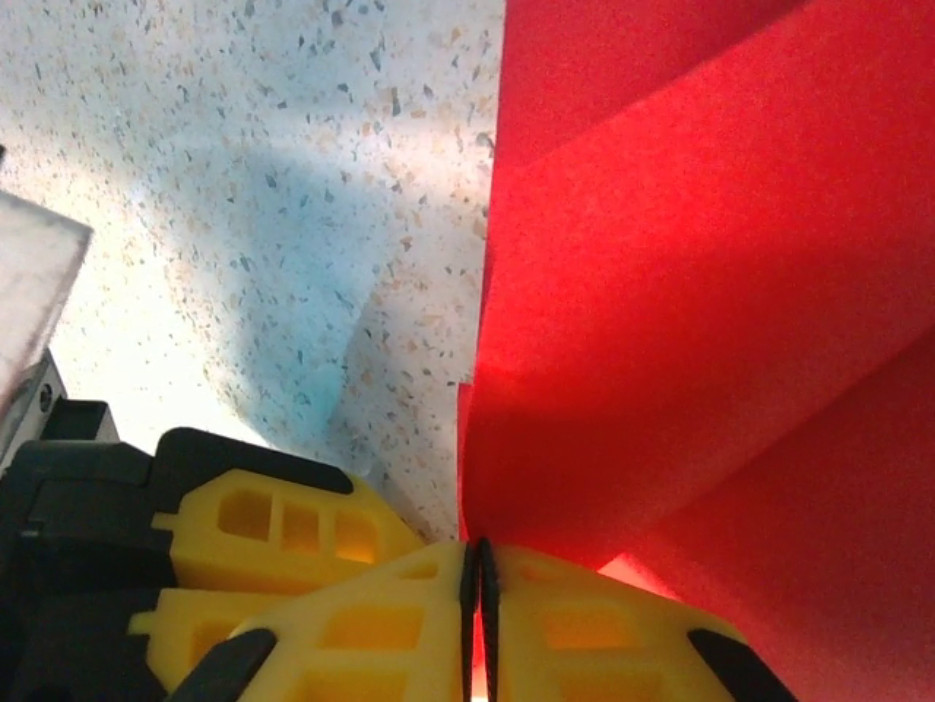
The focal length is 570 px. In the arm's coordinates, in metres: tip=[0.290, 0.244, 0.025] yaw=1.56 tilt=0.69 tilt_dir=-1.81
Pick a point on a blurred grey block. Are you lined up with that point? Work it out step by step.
Blurred grey block: pixel (28, 294)
Spot straight below the gripper: (526, 529)
Offset right in the image ≈ -0.014 m
Offset up in the image ≈ 0.052 m
Image right, in the arm's axes = (cos(yaw), sin(yaw)) = (cos(1.56), sin(1.56)) = (0.011, 1.000)
Image up, in the arm's axes = (-sin(yaw), cos(yaw)) = (-1.000, 0.011)
Move = offset right × image right + offset up × image up = -0.014 × (0.011, 1.000) + 0.052 × (-1.000, 0.011) = (-0.052, -0.013) m
Goal = tip + move = (0.290, 0.244) + (-0.052, -0.013) = (0.238, 0.231) m
Distance to move = √((-0.052)² + (-0.013)²) = 0.054 m
Lined up (within 0.02 m)? 0.054 ≥ 0.02, so no
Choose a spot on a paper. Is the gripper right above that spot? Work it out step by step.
Paper: pixel (687, 263)
Spot straight below the gripper: (526, 529)
Offset right in the image ≈ 0.022 m
Offset up in the image ≈ 0.049 m
Image right, in the arm's axes = (cos(yaw), sin(yaw)) = (cos(1.56), sin(1.56)) = (0.011, 1.000)
Image up, in the arm's axes = (-sin(yaw), cos(yaw)) = (-1.000, 0.011)
Move = offset right × image right + offset up × image up = 0.022 × (0.011, 1.000) + 0.049 × (-1.000, 0.011) = (-0.049, 0.023) m
Goal = tip + move = (0.290, 0.244) + (-0.049, 0.023) = (0.241, 0.267) m
Distance to move = √((-0.049)² + 0.023²) = 0.054 m
Lined up (within 0.02 m)? 0.054 ≥ 0.02, so no
